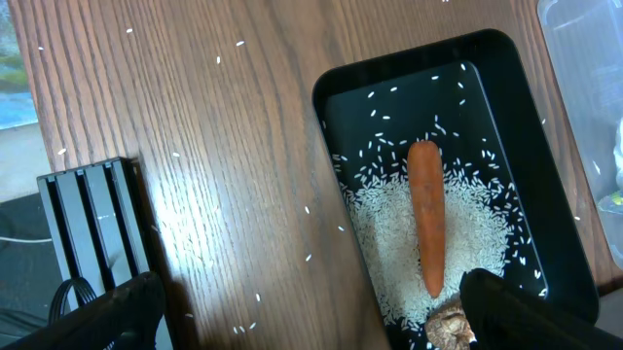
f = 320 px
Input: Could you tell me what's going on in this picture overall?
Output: A black tray sits on a brown wood-grain table, holding white rice-like grains, a carrot and a brownish lump. More grains are scattered across the table. A dark slotted object is at the left, and part of a clear plastic container shows at the upper right.
Input: Point (x=283, y=223) is how far from the carrot at (x=427, y=214)? Answer in a sentence.
Output: The distance separating the carrot at (x=427, y=214) and point (x=283, y=223) is roughly 12.2 cm.
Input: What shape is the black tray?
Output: It is rectangular with rounded corners.
